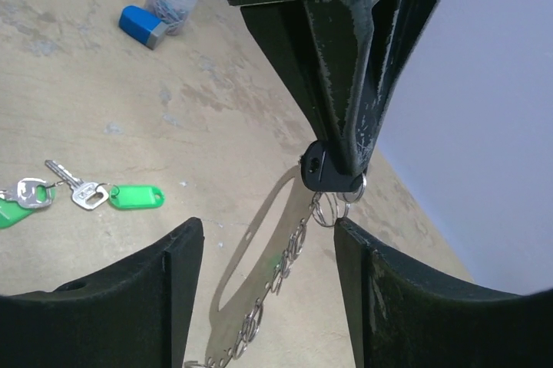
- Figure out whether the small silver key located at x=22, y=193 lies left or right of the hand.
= left
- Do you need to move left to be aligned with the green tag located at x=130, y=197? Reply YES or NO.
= YES
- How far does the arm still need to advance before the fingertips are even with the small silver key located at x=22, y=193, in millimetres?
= 61
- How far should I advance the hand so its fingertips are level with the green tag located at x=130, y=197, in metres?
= 0.089
